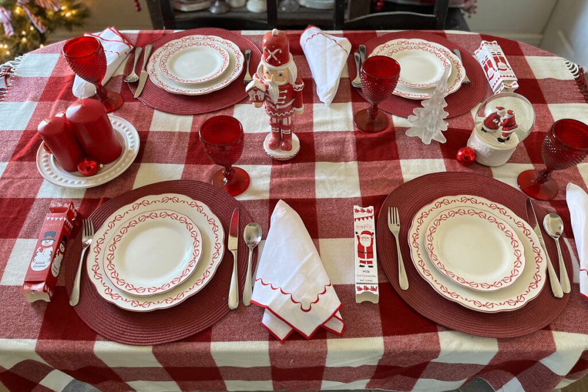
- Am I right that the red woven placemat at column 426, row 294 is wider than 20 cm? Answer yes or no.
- yes
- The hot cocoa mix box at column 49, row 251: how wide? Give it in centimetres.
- roughly 5.7 cm
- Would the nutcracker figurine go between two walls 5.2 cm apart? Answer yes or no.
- no
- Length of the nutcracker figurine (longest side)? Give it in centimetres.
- roughly 26.0 cm
